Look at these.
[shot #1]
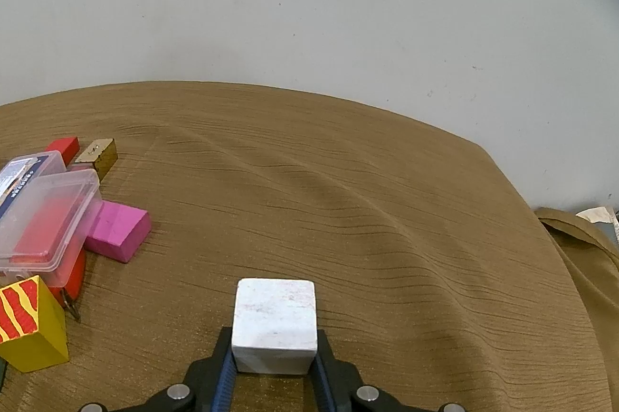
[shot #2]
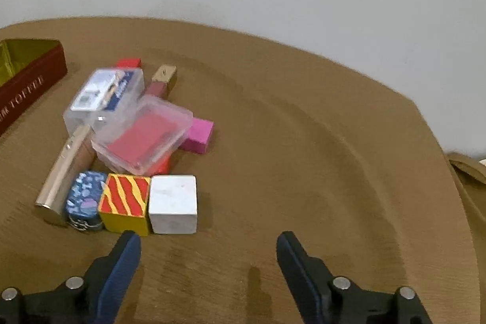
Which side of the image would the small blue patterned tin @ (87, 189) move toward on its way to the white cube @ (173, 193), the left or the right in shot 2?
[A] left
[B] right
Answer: [B] right
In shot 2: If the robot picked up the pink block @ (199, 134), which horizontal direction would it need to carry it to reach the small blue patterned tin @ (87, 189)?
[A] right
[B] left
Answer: [B] left
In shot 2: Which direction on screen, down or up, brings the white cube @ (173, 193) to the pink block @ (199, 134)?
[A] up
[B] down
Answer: [A] up
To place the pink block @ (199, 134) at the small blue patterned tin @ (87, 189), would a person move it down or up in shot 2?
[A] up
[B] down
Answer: [B] down
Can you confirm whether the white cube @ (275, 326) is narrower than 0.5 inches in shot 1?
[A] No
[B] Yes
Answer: [A] No
